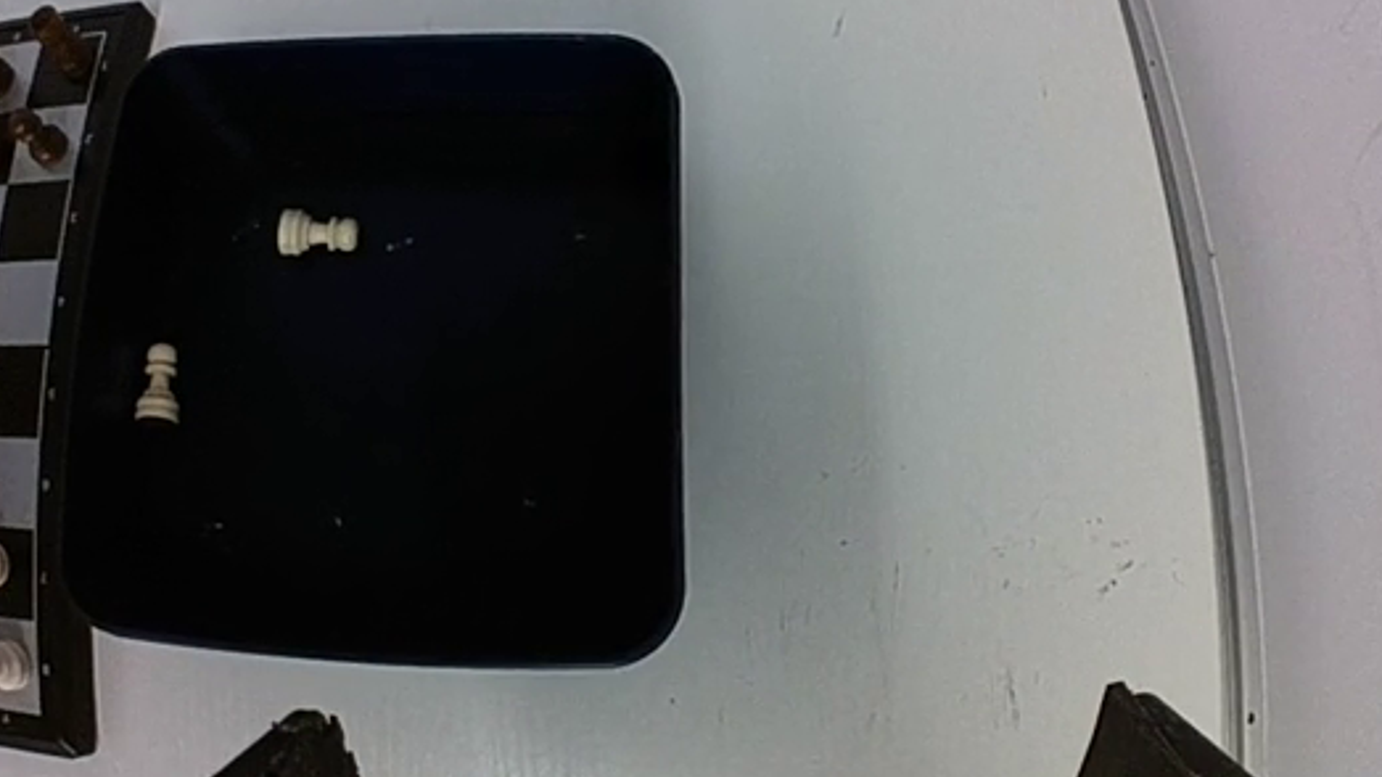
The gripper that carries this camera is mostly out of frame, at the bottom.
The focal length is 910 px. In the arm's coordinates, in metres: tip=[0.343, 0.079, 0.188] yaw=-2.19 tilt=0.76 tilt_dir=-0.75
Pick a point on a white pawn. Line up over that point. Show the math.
White pawn: pixel (157, 405)
Going straight down, the gripper lands at: (656, 661)
Gap right in the picture ≈ -0.165 m
Gap up in the picture ≈ 0.069 m
Picture right, in the arm's axes = (cos(yaw), sin(yaw)) = (cos(-2.19), sin(-2.19)) = (-0.580, -0.814)
Picture up, in the arm's axes = (-sin(yaw), cos(yaw)) = (0.814, -0.580)
Move = gap right × picture right + gap up × picture up = -0.165 × (-0.580, -0.814) + 0.069 × (0.814, -0.580) = (0.152, 0.094) m
Target = tip + move = (0.343, 0.079) + (0.152, 0.094) = (0.495, 0.173) m
Length of the move = √(0.152² + 0.094²) = 0.179 m
Lined up to begin with (within 0.02 m)? 0.179 ≥ 0.02, so no
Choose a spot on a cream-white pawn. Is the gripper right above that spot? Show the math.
Cream-white pawn: pixel (305, 233)
Going straight down, the gripper lands at: (656, 661)
Gap right in the picture ≈ -0.118 m
Gap up in the picture ≈ 0.131 m
Picture right, in the arm's axes = (cos(yaw), sin(yaw)) = (cos(-2.19), sin(-2.19)) = (-0.580, -0.814)
Picture up, in the arm's axes = (-sin(yaw), cos(yaw)) = (0.814, -0.580)
Move = gap right × picture right + gap up × picture up = -0.118 × (-0.580, -0.814) + 0.131 × (0.814, -0.580) = (0.175, 0.020) m
Target = tip + move = (0.343, 0.079) + (0.175, 0.020) = (0.518, 0.099) m
Length of the move = √(0.175² + 0.020²) = 0.176 m
Lined up (within 0.02 m)? 0.176 ≥ 0.02, so no
